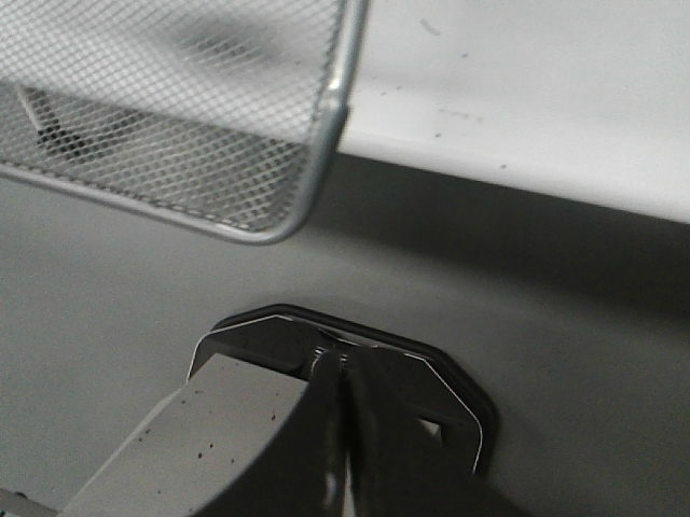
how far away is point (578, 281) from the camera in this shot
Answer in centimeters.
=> 87.5 centimeters
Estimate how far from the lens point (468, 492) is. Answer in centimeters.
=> 6.4 centimeters
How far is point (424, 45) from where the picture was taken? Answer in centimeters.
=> 24.7 centimeters
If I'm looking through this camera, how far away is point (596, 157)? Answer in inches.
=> 8.9 inches
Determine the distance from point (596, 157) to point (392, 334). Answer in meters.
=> 0.744 meters
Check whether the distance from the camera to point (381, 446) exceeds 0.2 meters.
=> No
